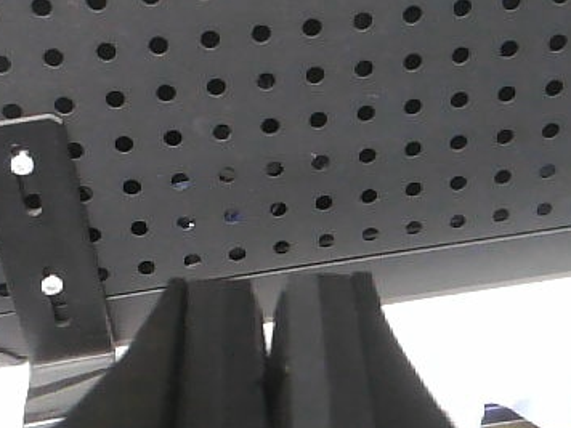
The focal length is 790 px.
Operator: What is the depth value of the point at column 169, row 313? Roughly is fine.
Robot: 0.10 metres
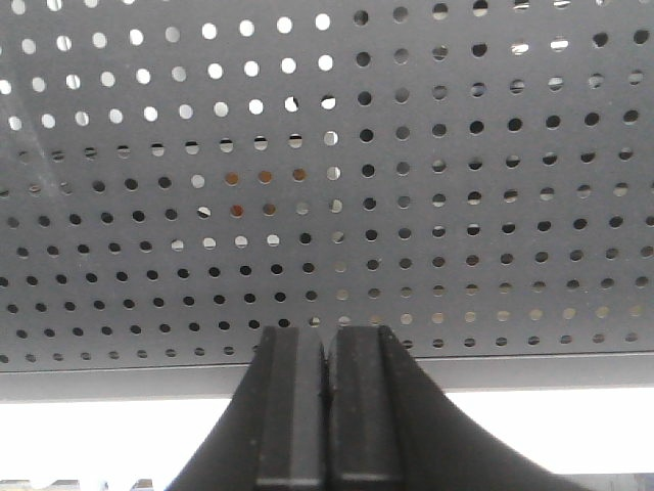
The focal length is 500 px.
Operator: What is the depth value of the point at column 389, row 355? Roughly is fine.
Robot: 0.10 metres
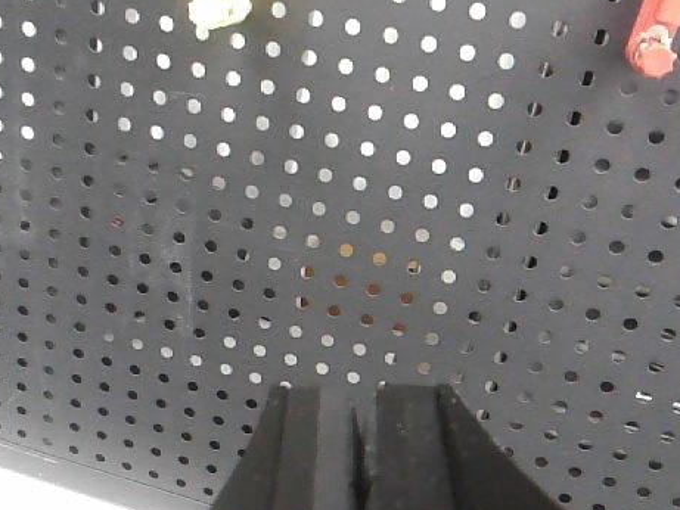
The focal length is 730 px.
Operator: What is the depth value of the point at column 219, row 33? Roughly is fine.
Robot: 0.32 metres
